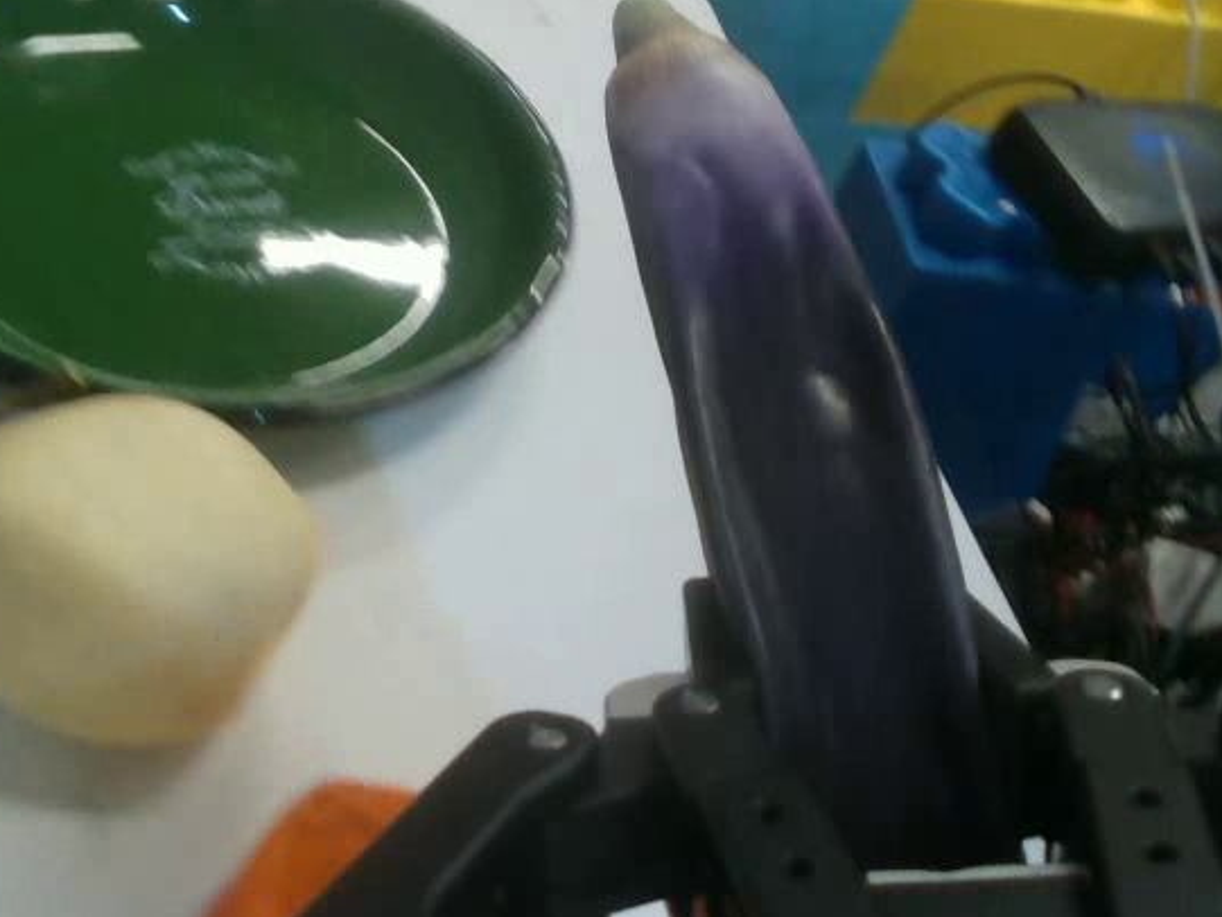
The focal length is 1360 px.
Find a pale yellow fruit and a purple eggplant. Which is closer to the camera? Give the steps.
Pale yellow fruit: at (116, 559), depth ≈ 27.9 cm
Purple eggplant: at (834, 565), depth ≈ 15.4 cm
Compare the depths: 15.4 < 27.9
Closer: purple eggplant
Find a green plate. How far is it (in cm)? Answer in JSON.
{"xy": [197, 170], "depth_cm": 44.9}
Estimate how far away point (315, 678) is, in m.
0.343
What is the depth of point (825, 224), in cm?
16.0
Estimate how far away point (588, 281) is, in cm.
47.7
